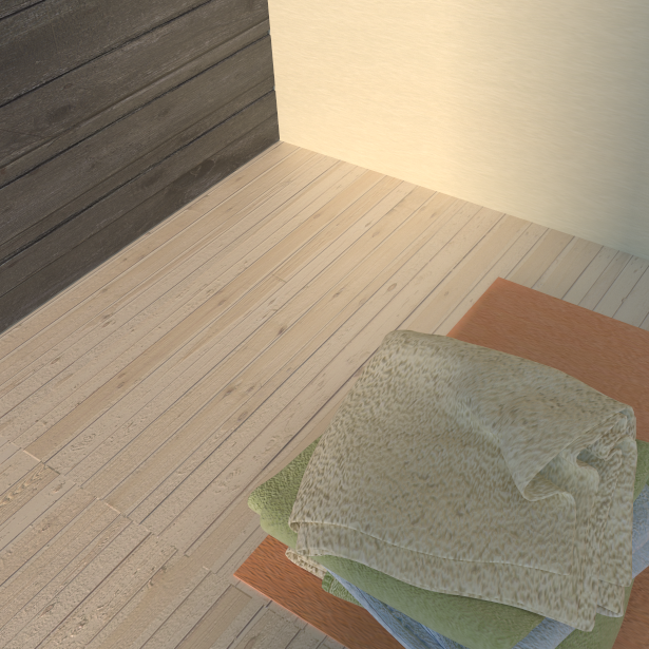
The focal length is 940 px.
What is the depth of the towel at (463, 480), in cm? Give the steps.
Edge pixels: (300, 480), (630, 572)
Actual span ≈ 40.6 cm
Apparent span = sqrt((630 - 300)^2 + (572 - 480)^2) = 343 px
Distance from the camera = focal length * actual span / apparent span = 940 * 40.6 / 343 = 111.3 cm
